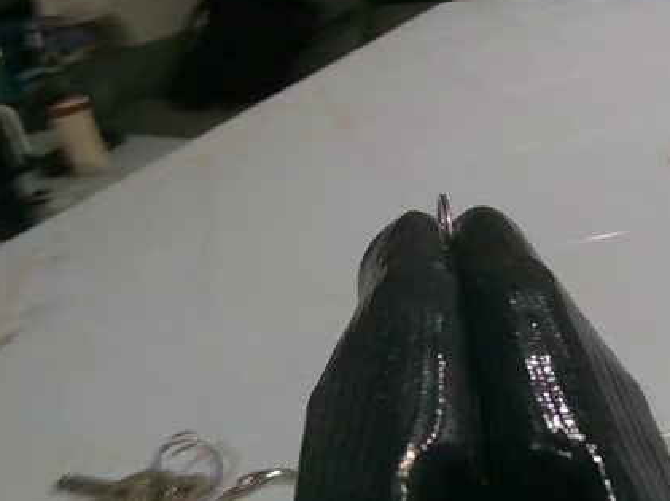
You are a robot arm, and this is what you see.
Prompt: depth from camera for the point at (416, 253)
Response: 78 millimeters

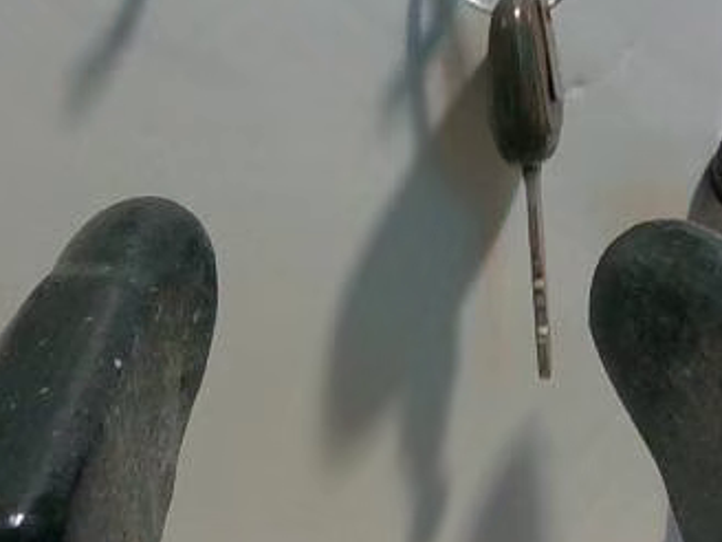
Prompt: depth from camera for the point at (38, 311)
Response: 75 millimeters

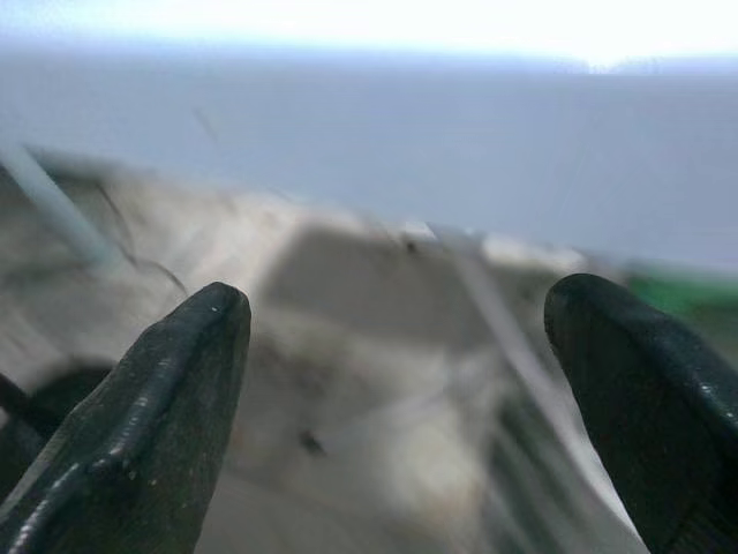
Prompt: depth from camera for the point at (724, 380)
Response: 61 millimeters

